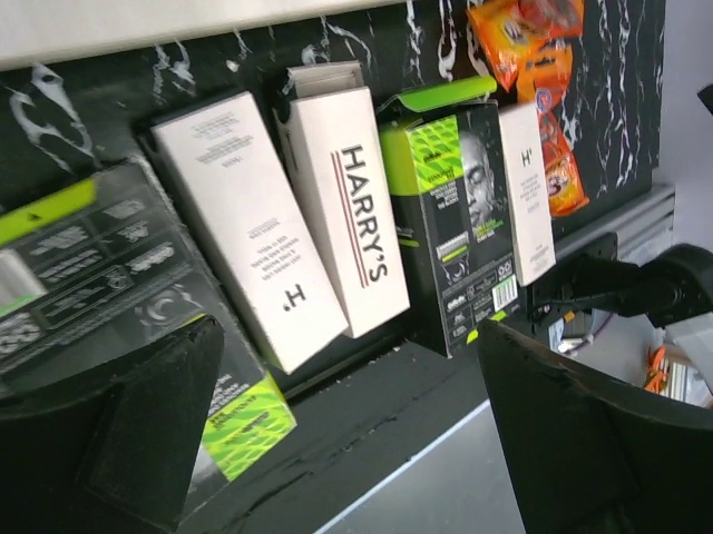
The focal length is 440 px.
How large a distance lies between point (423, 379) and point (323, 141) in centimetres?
24.4

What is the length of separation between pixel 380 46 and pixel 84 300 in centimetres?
26.5

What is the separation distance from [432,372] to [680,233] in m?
0.58

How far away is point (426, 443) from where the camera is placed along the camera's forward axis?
426mm

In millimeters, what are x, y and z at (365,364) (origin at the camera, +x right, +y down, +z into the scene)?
(7, 79, 368)

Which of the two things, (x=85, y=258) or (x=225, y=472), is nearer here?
(x=85, y=258)

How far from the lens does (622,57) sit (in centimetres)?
53.4

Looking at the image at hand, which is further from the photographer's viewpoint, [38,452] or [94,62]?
[94,62]

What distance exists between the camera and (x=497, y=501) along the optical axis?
0.53 meters

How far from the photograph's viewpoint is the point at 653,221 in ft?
2.19

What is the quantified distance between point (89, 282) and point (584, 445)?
0.20m

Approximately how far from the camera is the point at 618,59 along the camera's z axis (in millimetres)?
531

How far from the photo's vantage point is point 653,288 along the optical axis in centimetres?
43.3

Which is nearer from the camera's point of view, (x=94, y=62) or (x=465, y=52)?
(x=94, y=62)

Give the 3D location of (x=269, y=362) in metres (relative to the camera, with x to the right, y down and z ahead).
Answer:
(-0.059, 0.060, 0.288)

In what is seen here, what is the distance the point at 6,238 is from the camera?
0.17 meters

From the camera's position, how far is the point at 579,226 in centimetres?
55.4

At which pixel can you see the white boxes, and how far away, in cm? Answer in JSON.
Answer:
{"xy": [251, 223], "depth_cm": 25.1}
